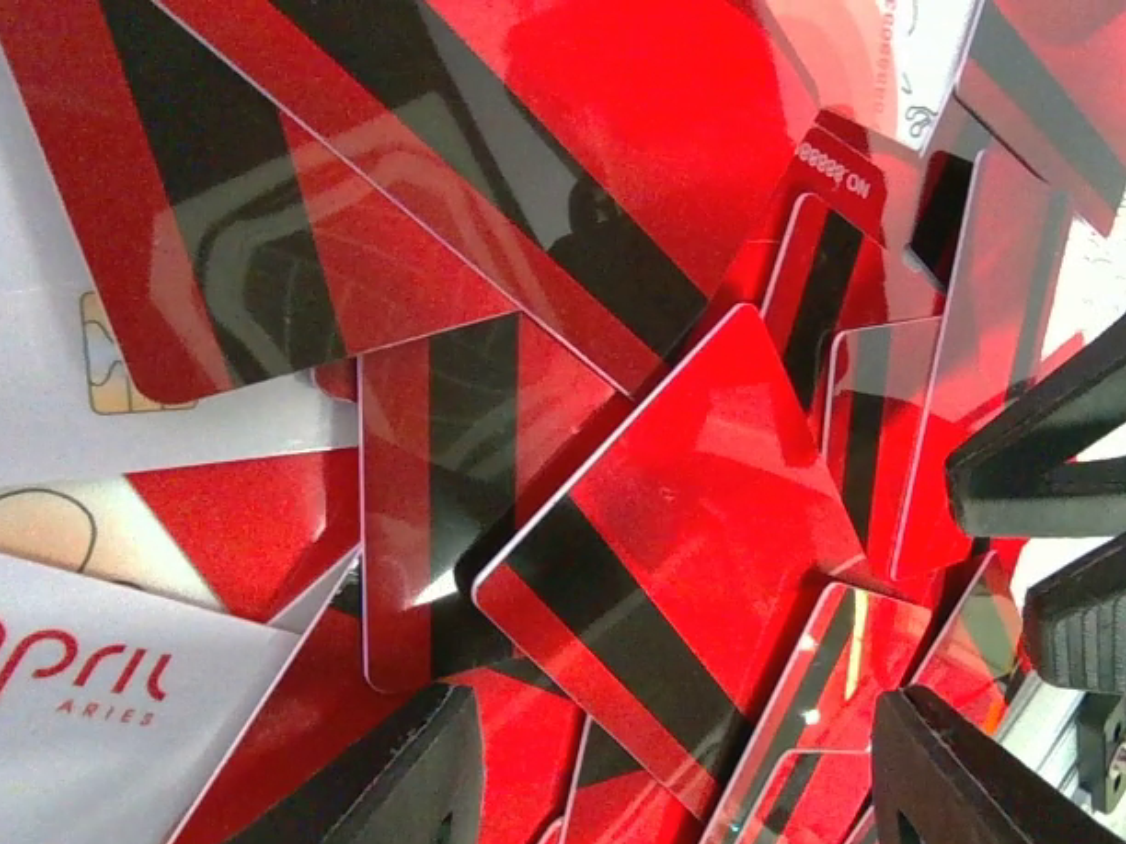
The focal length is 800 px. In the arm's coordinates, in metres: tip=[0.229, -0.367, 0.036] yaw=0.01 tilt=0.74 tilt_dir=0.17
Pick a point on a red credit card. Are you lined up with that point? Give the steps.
Red credit card: pixel (648, 589)
Spot straight below the gripper: (591, 662)
Offset right in the image ~ 0.010 m
Offset up in the image ~ 0.007 m
Image right, in the arm's axes = (cos(yaw), sin(yaw)) = (cos(0.01), sin(0.01)) = (1.000, 0.010)
Image up, in the arm's axes = (-sin(yaw), cos(yaw)) = (-0.010, 1.000)
Move = offset right * image right + offset up * image up = 0.010 * (1.000, 0.010) + 0.007 * (-0.010, 1.000) = (0.010, 0.007) m
Target = tip + move = (0.229, -0.367) + (0.010, 0.007) = (0.239, -0.360) m
Length of the move = sqrt(0.010**2 + 0.007**2) = 0.012 m
Lined up (within 0.02 m)? 0.012 < 0.02, so yes
